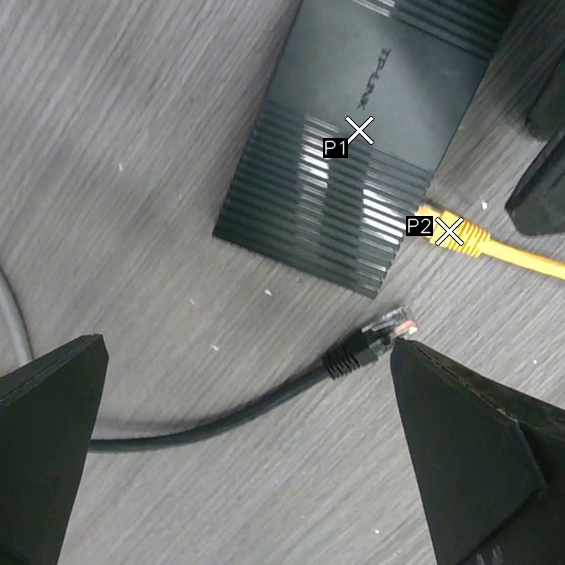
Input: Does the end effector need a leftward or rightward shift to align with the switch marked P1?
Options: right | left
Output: right
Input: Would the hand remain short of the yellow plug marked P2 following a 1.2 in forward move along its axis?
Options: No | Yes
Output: Yes
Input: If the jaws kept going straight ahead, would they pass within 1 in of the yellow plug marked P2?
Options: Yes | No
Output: No
